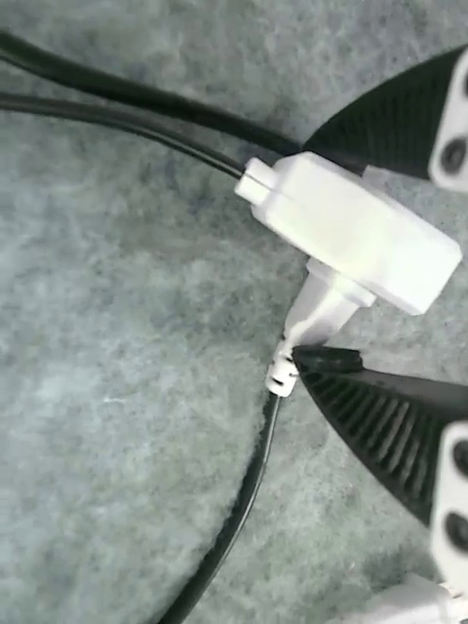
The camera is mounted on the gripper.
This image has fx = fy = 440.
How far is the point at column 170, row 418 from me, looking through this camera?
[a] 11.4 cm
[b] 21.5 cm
a
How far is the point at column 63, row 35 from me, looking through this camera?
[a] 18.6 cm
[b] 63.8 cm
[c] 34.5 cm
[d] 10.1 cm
d
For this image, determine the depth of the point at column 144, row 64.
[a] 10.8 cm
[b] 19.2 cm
a
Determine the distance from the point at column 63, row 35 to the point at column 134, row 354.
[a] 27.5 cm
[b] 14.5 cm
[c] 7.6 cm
c
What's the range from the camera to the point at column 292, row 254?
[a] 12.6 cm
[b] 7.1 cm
a
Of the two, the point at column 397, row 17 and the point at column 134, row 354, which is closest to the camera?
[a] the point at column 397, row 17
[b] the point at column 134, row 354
b
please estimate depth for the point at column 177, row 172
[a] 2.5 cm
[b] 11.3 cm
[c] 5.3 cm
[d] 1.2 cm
b
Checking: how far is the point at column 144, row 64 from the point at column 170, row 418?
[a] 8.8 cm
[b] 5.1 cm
a
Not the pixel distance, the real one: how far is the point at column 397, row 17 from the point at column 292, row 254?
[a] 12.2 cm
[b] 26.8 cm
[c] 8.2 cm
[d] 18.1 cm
c
